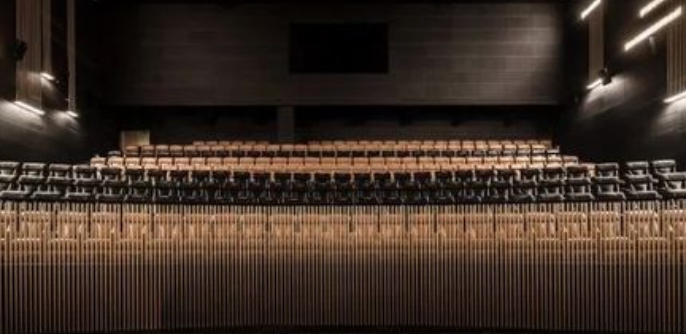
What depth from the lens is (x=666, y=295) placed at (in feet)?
19.9

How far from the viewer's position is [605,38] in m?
12.5

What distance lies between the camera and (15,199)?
20.9 feet

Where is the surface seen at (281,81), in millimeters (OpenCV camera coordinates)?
(-1310, -1822, 15317)

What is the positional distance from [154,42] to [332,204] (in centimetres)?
971

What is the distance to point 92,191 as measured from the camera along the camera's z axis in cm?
755

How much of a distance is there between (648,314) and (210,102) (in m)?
11.0

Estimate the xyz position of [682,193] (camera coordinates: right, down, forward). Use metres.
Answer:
(3.01, 0.23, 6.42)

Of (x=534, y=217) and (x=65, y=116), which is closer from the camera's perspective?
(x=534, y=217)

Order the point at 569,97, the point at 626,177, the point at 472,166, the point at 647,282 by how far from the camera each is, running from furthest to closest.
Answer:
the point at 569,97
the point at 472,166
the point at 626,177
the point at 647,282

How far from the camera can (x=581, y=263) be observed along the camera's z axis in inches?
251

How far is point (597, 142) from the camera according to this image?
513 inches

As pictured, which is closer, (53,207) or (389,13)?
(53,207)

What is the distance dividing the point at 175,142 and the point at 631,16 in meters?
9.79

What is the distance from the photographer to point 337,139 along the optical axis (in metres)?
16.3

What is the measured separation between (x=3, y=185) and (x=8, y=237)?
2105mm

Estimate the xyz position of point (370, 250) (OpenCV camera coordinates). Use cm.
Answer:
(26, 77, 679)

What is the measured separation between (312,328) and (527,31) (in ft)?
35.6

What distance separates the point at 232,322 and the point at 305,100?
9.18 m

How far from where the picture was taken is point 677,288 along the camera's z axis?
6.03m

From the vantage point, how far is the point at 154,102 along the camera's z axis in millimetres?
15261

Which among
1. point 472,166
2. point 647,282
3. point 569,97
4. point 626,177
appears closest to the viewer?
point 647,282

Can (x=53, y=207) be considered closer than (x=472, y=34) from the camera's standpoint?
Yes
